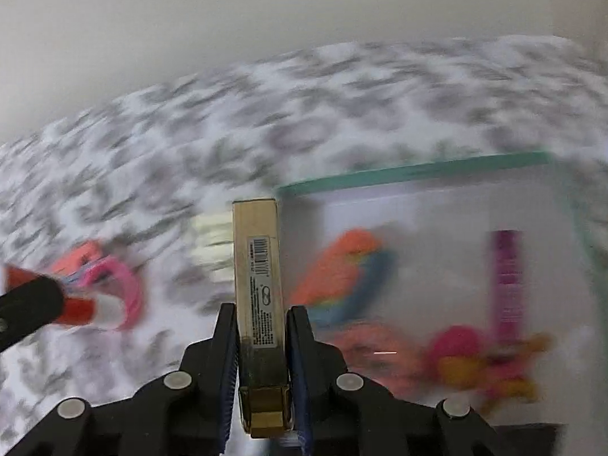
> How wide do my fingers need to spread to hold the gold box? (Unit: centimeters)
1.5
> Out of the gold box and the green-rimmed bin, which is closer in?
gold box
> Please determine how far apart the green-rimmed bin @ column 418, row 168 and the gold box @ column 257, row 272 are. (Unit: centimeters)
18.5
